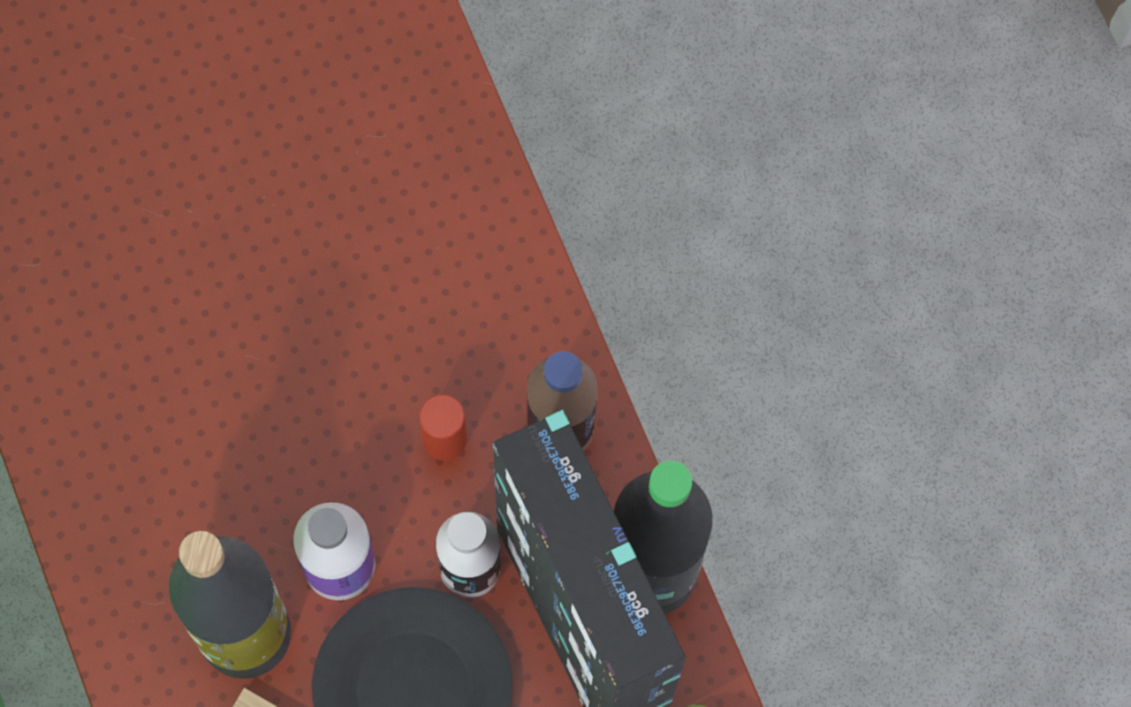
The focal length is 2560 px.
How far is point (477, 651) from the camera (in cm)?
208.8
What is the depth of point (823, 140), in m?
3.26
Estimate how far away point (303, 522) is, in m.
2.02
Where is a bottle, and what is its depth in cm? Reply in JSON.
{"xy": [468, 554], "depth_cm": 200.7}
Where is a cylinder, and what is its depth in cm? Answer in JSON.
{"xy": [443, 427], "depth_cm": 207.9}
